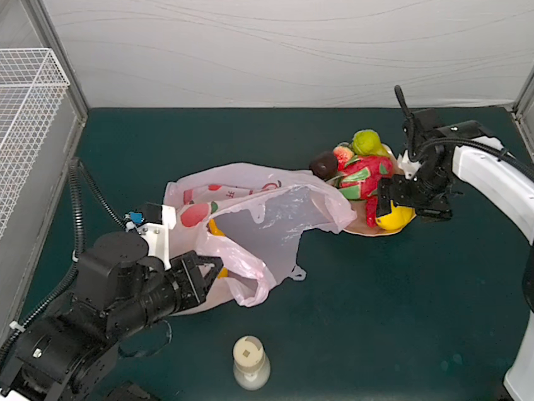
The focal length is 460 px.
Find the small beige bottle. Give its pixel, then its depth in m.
(252, 368), 0.737 m
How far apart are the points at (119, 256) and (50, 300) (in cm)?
9.4
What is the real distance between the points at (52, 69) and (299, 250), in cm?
56.5
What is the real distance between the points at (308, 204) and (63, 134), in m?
0.70
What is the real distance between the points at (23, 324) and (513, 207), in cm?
57.9
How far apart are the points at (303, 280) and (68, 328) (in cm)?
48.6
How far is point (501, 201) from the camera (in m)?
0.59
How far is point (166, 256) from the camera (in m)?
0.59
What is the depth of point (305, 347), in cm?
86.9
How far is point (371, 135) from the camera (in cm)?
105.0
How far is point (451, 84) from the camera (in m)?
1.22
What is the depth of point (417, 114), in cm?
78.2
